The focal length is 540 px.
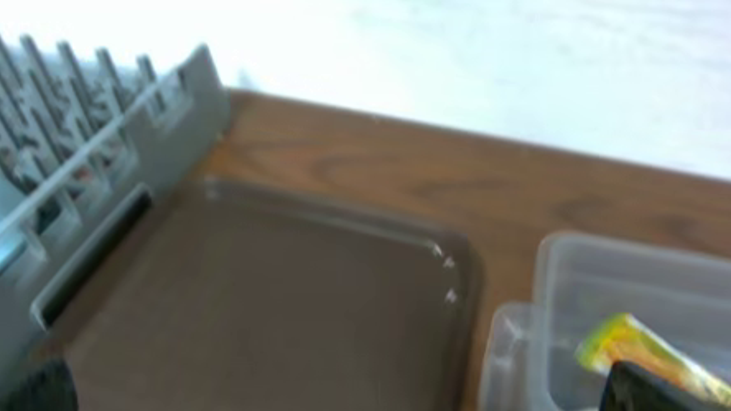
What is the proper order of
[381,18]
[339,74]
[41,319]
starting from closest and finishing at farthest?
[41,319], [381,18], [339,74]

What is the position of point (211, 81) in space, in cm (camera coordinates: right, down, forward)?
(-16.2, -13.1, 55.3)

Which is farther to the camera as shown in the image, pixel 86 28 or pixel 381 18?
pixel 86 28

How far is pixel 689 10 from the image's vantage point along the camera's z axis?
44.3cm

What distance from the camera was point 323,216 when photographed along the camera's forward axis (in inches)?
19.46

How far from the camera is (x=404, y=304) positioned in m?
0.426

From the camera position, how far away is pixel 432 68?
1.805 feet

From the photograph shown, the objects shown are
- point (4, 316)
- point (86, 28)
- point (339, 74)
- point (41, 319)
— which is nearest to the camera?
point (4, 316)

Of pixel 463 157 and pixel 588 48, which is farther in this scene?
pixel 463 157

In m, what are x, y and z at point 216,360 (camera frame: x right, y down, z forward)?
(-0.111, 0.116, 0.389)

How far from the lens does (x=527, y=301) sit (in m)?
0.431

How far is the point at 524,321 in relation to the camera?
1.341 feet

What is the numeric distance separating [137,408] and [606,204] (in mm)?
435

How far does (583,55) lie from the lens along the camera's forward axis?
1.619 feet

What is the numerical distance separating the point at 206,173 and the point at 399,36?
23.9 centimetres

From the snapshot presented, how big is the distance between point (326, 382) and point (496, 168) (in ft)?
0.927

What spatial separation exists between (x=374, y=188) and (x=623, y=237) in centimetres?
22.6

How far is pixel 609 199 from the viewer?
20.29 inches

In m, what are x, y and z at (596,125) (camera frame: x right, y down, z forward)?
(0.224, -0.078, 0.536)

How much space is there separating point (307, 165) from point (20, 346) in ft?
0.985

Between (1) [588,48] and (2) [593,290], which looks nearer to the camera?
(2) [593,290]

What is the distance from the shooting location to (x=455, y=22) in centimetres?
51.0

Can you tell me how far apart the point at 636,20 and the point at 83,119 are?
510 millimetres
